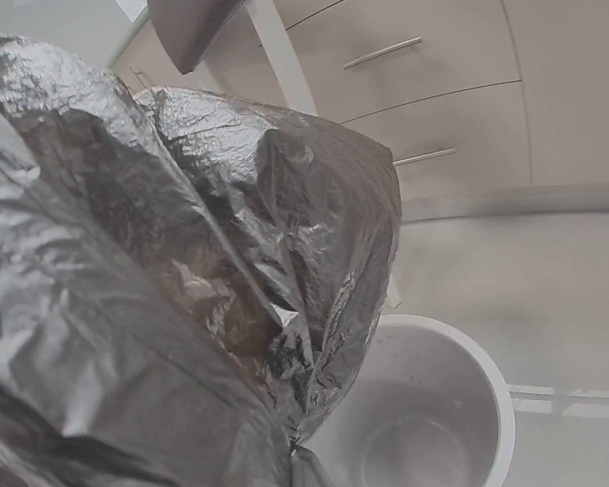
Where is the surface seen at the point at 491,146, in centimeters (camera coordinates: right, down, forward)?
(37.0, -20.3, 52.1)

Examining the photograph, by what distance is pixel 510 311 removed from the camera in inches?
18.42

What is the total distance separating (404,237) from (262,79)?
1.699ft

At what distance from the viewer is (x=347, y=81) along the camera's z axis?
1.802 feet

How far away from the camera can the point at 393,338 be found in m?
0.297

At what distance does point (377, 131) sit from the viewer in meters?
0.604

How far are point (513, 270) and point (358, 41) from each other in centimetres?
53.2

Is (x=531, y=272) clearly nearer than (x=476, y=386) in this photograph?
No

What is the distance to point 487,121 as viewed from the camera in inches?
19.42

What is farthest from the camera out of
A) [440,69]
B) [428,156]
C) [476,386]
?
[428,156]

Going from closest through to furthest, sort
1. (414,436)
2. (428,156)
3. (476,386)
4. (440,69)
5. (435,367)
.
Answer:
(476,386), (435,367), (414,436), (440,69), (428,156)

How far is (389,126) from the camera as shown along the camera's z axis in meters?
0.586

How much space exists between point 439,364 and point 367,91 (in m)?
0.508

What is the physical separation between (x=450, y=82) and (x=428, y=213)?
0.354 m

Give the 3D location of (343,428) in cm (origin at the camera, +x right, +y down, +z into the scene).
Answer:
(6.0, 25.1, 34.3)

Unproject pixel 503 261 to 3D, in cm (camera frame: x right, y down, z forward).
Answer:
(43.0, 2.3, 55.8)

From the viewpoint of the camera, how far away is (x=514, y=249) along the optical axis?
0.565 m

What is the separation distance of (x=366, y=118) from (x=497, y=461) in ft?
1.985

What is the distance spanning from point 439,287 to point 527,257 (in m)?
0.205

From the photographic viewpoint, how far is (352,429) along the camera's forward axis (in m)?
0.357

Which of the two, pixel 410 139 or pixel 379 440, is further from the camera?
pixel 410 139

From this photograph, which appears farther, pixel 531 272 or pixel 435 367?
pixel 531 272

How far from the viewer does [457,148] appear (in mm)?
558
